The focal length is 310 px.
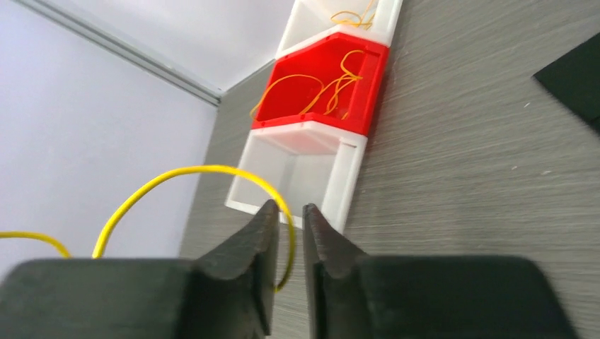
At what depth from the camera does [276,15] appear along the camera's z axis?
1.961 feet

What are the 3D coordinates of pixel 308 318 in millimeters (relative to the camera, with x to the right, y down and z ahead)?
(14, 172, 359)

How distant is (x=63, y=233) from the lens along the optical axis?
0.635 m

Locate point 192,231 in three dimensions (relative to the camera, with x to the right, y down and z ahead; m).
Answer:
(-0.232, 0.130, 0.685)

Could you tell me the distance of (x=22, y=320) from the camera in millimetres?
31

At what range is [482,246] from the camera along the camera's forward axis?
0.250 metres

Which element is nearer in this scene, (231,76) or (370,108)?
(370,108)

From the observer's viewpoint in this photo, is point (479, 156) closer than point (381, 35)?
Yes

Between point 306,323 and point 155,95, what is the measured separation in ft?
2.282

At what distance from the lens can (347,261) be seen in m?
0.078

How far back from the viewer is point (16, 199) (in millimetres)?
595

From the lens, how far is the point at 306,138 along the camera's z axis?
1.288 ft

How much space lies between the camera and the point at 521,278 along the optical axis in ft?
0.111

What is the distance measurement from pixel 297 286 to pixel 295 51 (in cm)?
32.6

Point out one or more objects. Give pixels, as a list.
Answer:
- cable [184, 171]

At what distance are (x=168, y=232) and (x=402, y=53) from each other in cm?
67.2

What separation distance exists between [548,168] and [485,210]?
0.181ft

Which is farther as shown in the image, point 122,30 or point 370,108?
point 122,30
